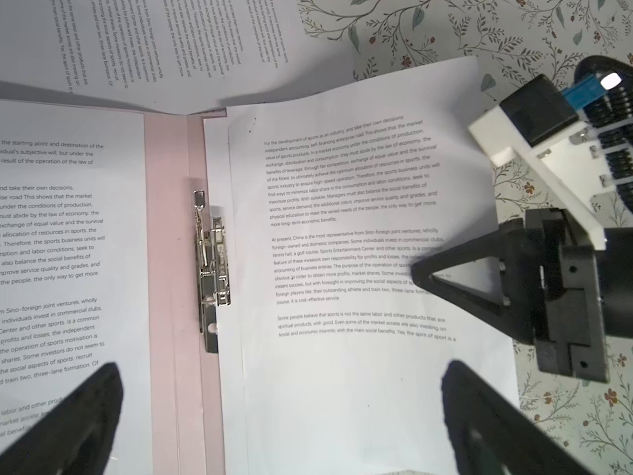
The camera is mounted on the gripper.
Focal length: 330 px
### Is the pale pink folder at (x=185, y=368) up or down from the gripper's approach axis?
The gripper should go down.

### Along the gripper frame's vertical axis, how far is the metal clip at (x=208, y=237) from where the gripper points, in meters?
Move 0.076 meters down.

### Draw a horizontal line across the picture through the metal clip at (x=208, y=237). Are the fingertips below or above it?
The fingertips appear below the metal clip at (x=208, y=237) in the picture.

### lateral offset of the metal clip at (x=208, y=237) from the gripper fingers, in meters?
I'd say 0.062 meters to the left.

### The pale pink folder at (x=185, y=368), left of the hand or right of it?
For the pale pink folder at (x=185, y=368), it's left.

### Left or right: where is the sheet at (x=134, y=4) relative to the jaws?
Left for the sheet at (x=134, y=4).

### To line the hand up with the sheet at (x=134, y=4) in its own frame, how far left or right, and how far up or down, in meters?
Shift 0.136 meters to the left and 0.100 meters up.

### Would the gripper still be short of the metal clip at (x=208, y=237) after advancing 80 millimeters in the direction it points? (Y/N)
Y

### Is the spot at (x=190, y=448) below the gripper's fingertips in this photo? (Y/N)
Y.

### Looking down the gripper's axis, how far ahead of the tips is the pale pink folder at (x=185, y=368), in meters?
Looks like 0.123 meters.

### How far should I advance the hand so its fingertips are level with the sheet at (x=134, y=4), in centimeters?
29.3 centimeters or so.

